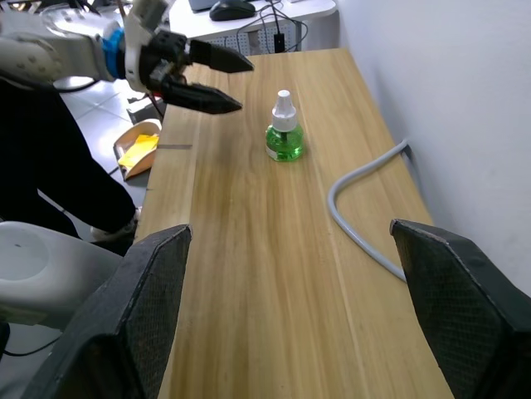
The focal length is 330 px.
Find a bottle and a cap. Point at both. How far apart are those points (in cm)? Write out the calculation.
Bottle: at (284, 133), depth ≈ 36.6 cm
Cap: at (284, 112), depth ≈ 35.1 cm
Offset in the image plane ≈ 2.0 cm
Depth offset = 36.6 − 35.1 = 1.5 cm
Total distance = √(offset in the image plane² + depth offset²) = √(2.0² + 1.5²) = 2.5 cm
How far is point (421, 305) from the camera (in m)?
0.088
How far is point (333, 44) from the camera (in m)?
0.815
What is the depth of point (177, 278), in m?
0.090
